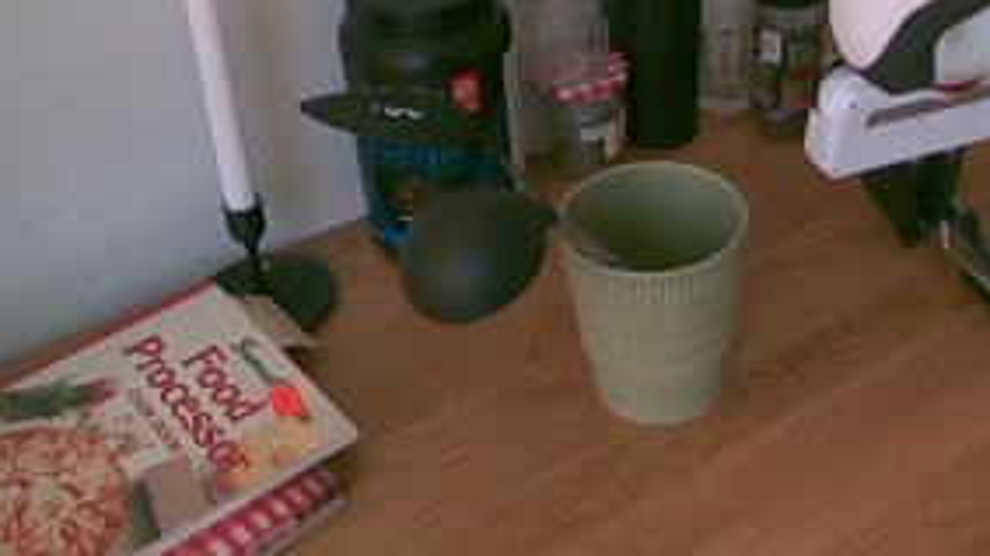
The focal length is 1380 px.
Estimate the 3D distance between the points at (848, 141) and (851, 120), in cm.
1.8
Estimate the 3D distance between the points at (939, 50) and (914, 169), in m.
0.244
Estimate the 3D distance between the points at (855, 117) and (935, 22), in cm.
20.9
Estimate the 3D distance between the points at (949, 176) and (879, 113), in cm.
10.8
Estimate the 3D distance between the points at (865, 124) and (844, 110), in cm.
2.7
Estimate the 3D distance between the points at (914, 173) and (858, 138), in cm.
7.8
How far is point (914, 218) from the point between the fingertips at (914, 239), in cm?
3.6
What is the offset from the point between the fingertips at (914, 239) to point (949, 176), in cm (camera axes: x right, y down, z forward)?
2.0, -5.3, -3.9
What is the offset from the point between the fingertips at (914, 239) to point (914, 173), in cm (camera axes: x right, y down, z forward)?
-1.0, -5.6, -5.7
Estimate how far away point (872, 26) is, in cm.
81.5
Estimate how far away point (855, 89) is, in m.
0.962
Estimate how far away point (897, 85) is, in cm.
82.7
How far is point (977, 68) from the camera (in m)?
0.835
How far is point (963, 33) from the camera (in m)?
0.810
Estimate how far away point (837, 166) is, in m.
0.990
